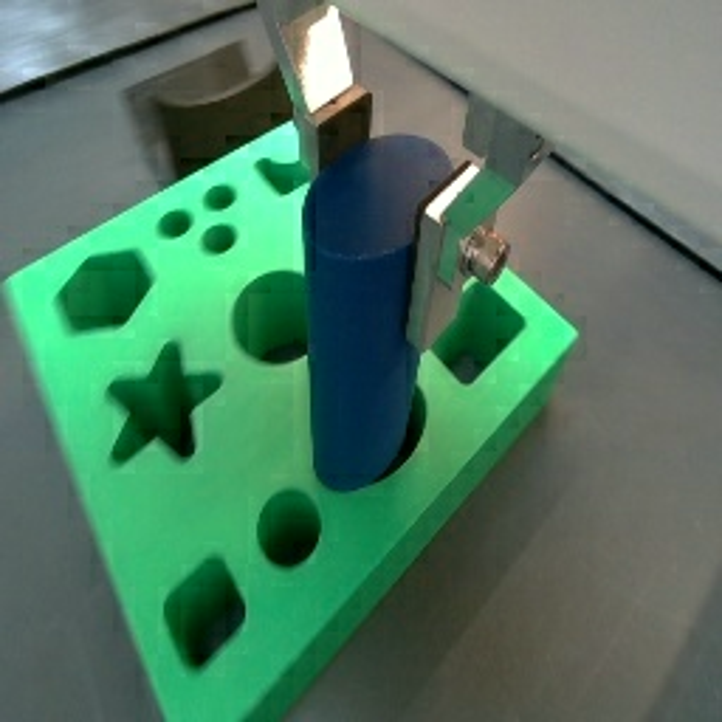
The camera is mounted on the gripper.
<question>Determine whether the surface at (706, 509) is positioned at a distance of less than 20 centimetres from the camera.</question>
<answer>Nope.</answer>
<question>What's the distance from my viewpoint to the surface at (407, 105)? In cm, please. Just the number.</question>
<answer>43.8</answer>
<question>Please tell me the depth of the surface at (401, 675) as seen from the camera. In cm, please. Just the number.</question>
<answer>20.4</answer>
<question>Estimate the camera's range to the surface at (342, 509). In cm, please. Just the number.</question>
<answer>19.0</answer>
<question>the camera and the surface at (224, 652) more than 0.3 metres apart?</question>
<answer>Nope.</answer>
